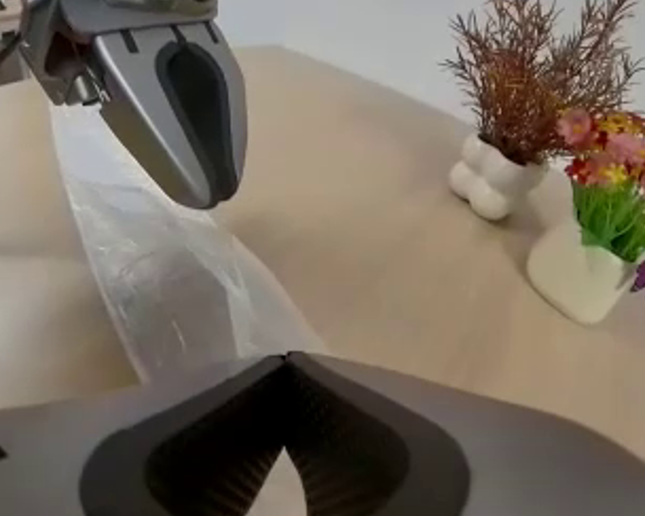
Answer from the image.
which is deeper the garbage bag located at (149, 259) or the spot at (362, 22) The spot at (362, 22).
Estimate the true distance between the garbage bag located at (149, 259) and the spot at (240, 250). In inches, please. 2.9 in.
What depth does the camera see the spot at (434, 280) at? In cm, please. 29.3 cm.
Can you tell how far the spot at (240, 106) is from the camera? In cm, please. 18.0 cm.
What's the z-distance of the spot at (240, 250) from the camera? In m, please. 0.264 m.
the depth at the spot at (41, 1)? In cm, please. 8.4 cm.
